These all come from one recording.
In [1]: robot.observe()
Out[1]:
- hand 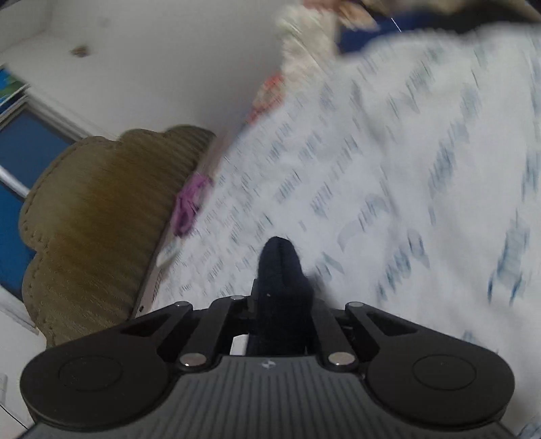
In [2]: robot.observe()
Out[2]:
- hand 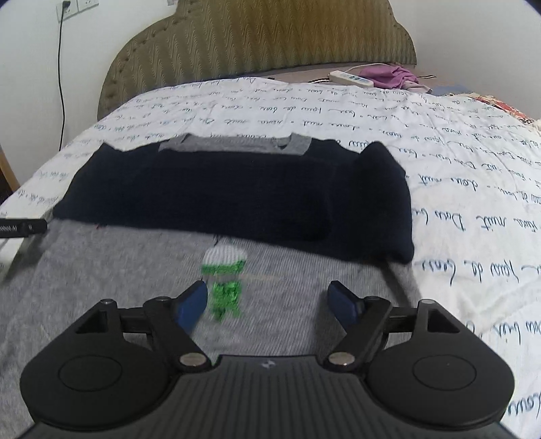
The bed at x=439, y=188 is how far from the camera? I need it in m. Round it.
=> 0.24 metres
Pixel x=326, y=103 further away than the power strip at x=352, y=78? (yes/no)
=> No
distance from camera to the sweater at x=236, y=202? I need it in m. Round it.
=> 0.22 metres
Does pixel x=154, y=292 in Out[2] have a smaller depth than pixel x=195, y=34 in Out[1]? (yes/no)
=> Yes
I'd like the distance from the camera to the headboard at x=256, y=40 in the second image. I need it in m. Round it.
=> 0.90 metres
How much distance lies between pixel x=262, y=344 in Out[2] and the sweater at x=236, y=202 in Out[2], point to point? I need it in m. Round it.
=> 0.12 metres
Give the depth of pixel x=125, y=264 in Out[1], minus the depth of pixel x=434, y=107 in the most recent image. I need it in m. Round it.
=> 0.63 metres
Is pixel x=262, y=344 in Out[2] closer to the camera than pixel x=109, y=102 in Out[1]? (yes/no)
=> Yes
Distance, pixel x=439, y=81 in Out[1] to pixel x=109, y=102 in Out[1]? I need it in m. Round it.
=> 2.02 metres
